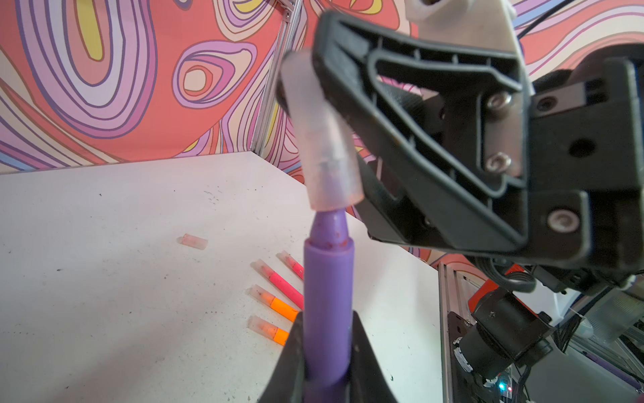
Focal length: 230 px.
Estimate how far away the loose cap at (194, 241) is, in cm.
36.8
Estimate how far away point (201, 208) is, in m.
0.46
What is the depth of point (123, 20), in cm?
41.3
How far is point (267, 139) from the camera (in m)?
0.85
